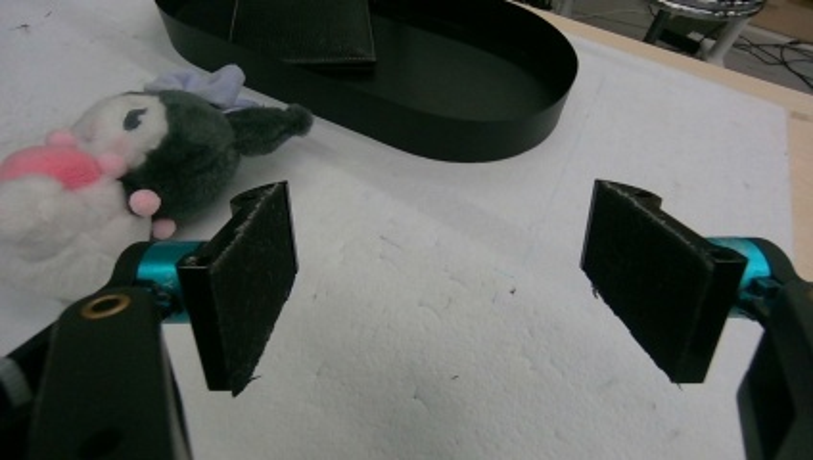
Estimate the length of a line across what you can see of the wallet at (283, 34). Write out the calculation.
True size: about 9.2 cm
Endpoints: (231, 34), (371, 34)
Size in the image = 371 - 231 = 140 px
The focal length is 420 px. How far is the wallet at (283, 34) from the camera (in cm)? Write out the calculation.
Distance from the camera = focal length * true size / size in the image = 420 * 9.2 / 140 = 27.6 cm
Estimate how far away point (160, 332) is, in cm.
6.2
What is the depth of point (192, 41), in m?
0.26
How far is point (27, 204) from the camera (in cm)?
12.8
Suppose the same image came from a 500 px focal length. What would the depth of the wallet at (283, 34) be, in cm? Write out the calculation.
Distance from the camera = focal length * true size / size in the image = 500 * 9.2 / 140 = 32.9 cm
